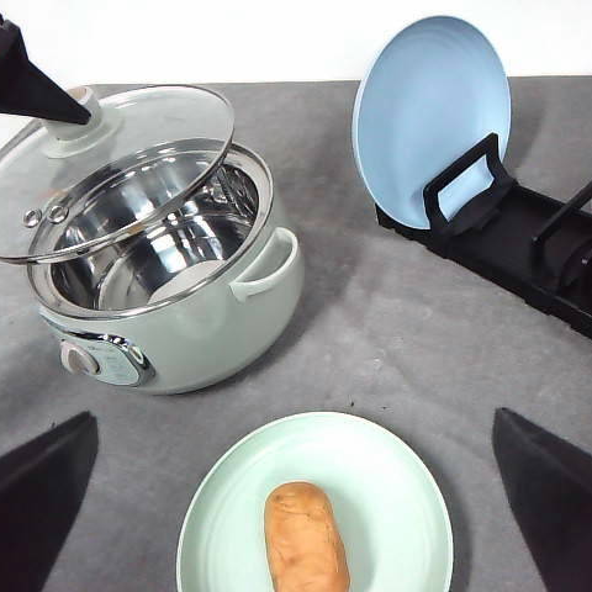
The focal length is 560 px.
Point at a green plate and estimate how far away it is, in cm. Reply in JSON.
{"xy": [390, 511], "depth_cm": 41.9}
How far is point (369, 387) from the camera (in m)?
0.50
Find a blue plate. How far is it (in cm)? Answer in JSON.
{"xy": [434, 93], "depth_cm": 56.0}
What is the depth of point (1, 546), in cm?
7.9
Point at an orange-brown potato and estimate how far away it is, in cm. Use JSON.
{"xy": [305, 549], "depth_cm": 36.9}
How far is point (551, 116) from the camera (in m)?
0.68
